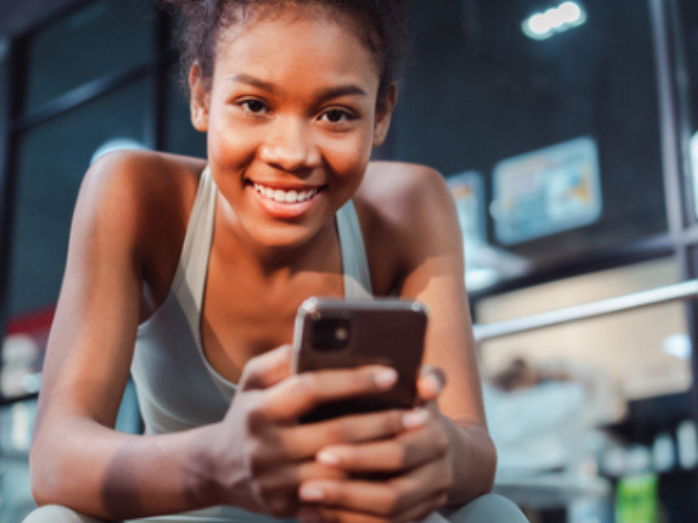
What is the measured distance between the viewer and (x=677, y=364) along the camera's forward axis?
11.6 feet

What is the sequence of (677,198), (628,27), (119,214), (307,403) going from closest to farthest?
(307,403), (119,214), (677,198), (628,27)

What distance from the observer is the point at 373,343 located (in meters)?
0.56

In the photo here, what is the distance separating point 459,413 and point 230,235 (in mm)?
270

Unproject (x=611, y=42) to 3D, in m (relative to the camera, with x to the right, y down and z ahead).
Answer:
(0.95, -0.79, 3.50)

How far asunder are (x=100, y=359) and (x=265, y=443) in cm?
24

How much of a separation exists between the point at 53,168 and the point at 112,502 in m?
3.47

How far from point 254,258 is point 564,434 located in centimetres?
258

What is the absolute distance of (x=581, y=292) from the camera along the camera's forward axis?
3.67 m

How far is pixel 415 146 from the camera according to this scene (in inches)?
139

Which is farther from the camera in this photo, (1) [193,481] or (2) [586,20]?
(2) [586,20]

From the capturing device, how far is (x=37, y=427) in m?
0.75

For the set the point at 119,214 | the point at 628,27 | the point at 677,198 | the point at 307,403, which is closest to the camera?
the point at 307,403

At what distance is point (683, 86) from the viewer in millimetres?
2575

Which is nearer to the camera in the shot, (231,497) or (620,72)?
(231,497)

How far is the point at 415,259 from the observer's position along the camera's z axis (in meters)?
0.91

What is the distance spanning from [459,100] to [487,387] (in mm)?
1099

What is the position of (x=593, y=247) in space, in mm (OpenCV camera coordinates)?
(894, -51, 3543)

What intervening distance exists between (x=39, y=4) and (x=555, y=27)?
1.98 meters

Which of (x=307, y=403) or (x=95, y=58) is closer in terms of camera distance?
(x=307, y=403)

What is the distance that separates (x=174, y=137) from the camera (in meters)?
3.55

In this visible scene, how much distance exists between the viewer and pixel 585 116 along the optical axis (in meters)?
3.59

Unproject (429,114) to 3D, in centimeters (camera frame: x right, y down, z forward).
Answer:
(30, -55, 364)
